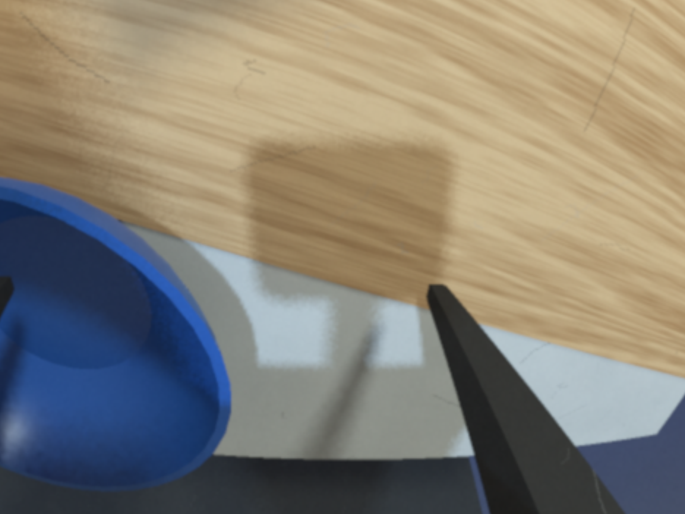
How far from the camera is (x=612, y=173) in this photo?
13.8 centimetres

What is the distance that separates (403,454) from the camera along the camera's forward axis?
0.675 ft

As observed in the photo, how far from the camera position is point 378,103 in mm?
122

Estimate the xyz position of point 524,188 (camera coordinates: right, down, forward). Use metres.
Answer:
(0.051, -0.018, 0.139)

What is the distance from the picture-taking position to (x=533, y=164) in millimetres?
135

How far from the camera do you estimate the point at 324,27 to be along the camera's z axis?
111 millimetres

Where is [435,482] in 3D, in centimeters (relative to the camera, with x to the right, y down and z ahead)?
(9.5, 21.9, 47.8)

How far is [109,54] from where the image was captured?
10.9cm

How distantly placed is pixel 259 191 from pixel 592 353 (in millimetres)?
136

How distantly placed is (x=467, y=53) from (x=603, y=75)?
0.130 ft

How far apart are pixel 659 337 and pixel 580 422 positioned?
5.2 cm

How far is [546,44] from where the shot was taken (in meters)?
0.116

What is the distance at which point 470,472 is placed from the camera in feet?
1.610

